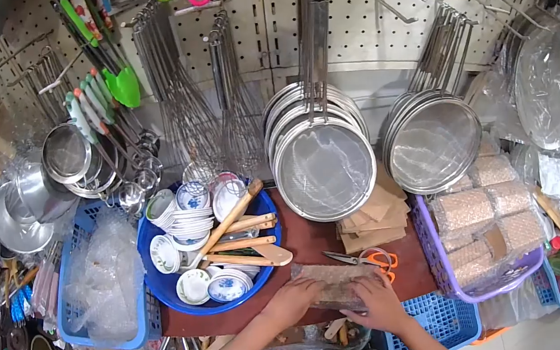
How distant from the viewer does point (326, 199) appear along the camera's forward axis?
438 millimetres

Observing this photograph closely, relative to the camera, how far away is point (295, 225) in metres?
0.721

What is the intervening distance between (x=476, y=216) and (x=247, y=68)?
56.5 centimetres

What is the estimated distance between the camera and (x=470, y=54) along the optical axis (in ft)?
1.452

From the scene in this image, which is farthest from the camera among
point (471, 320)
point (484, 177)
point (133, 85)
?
point (471, 320)

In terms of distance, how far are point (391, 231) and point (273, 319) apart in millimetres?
374

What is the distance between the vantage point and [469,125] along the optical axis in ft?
1.505

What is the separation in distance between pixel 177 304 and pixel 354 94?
631mm

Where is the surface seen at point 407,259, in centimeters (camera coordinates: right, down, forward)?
(32.9, 22.3, 63.7)

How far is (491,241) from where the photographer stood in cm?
49.9

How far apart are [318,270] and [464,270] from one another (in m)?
0.341

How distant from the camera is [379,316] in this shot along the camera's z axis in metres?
0.440

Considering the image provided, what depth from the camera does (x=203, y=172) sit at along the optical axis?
24.31 inches

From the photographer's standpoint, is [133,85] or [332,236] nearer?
[133,85]

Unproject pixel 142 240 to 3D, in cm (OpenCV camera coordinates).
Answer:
(-33.8, 15.3, 59.4)

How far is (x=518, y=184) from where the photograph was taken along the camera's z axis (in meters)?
0.505

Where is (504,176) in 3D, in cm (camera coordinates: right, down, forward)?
(57.2, 0.0, 53.0)

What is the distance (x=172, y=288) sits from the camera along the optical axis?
1.823 feet

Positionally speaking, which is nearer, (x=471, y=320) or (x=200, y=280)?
(x=200, y=280)

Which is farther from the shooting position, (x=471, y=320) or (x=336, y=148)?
(x=471, y=320)

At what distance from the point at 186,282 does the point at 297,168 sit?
1.294ft

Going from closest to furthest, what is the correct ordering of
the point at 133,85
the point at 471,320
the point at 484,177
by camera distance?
1. the point at 133,85
2. the point at 484,177
3. the point at 471,320

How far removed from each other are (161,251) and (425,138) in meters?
0.640
